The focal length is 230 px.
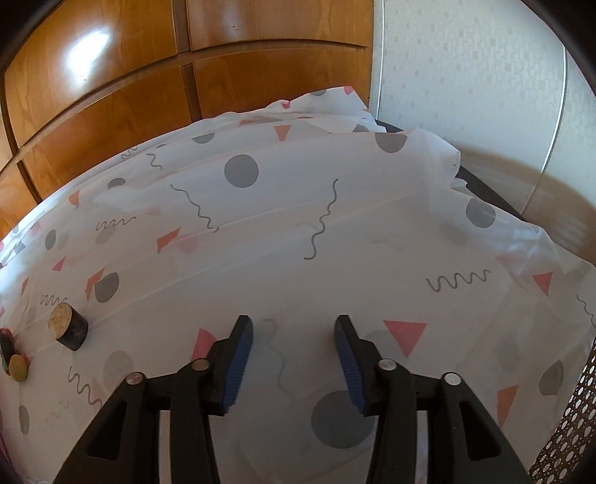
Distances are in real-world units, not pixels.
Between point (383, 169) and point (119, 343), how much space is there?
0.248m

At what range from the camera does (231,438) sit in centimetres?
8.5

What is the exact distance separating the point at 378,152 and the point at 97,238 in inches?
11.92

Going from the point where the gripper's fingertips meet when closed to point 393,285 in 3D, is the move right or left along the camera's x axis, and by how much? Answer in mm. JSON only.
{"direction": "right", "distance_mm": 66}

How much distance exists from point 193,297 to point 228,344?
6.4cm

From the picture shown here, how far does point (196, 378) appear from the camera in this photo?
0.066 metres

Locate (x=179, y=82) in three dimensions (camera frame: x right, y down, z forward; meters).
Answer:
(-0.190, -0.297, 0.261)

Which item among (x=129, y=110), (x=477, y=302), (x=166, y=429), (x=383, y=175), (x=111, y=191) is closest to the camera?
(x=166, y=429)

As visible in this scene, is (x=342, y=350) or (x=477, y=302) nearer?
(x=342, y=350)

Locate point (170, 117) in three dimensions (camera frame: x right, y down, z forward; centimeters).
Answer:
(-21.3, -24.9, 30.0)

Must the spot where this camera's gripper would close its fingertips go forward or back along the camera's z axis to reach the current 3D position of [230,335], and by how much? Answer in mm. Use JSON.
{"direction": "back", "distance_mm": 32}

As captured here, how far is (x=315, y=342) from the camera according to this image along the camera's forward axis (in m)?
0.119

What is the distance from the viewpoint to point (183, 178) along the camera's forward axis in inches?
7.62

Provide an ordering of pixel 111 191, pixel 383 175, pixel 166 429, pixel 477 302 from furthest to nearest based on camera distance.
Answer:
1. pixel 111 191
2. pixel 383 175
3. pixel 477 302
4. pixel 166 429

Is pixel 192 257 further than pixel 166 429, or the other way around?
pixel 192 257

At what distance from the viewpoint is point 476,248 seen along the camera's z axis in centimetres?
15.6

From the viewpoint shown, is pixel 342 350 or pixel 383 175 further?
pixel 383 175

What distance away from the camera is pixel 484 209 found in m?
0.145

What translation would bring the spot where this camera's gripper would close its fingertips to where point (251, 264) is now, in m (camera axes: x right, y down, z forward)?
(-0.029, -0.034, 0.026)

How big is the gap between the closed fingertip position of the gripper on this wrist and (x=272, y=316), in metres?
0.013

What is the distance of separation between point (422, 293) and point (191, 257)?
0.168m

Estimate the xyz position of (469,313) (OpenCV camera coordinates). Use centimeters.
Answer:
(12.2, 3.7, 12.1)

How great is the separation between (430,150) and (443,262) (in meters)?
0.102

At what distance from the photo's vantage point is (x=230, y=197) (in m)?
0.197

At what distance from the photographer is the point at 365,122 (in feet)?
1.009

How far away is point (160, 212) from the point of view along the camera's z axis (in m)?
0.205

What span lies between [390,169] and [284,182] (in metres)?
0.095
